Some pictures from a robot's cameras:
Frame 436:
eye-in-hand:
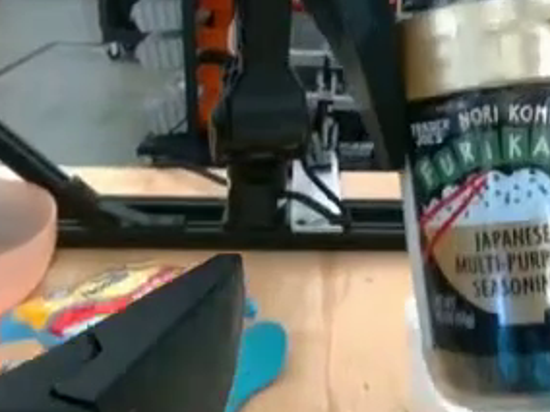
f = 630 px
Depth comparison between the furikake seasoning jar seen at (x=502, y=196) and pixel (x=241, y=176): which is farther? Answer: pixel (x=241, y=176)
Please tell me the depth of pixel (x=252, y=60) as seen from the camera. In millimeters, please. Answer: approx. 516 mm
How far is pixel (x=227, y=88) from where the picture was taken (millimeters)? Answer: approx. 539 mm
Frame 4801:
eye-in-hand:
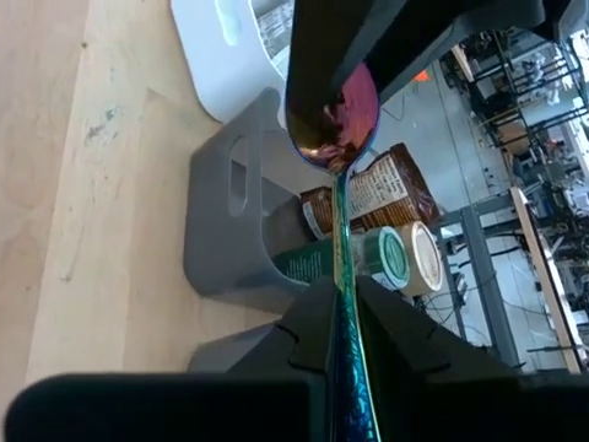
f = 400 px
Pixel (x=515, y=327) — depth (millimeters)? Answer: approx. 2297 mm
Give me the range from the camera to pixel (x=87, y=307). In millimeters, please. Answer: approx. 213 mm
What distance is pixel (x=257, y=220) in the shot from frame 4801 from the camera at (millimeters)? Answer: approx. 220 mm
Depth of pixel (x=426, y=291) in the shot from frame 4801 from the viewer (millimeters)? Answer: approx. 301 mm
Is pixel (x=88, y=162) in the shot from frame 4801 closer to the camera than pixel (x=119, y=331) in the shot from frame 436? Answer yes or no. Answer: no
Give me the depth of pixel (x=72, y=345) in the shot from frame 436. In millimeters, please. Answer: approx. 74 mm
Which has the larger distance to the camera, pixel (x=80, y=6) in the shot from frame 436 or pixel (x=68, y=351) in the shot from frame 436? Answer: pixel (x=80, y=6) in the shot from frame 436
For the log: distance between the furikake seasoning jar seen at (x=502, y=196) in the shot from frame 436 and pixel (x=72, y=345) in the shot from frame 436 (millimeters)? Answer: approx. 120 mm
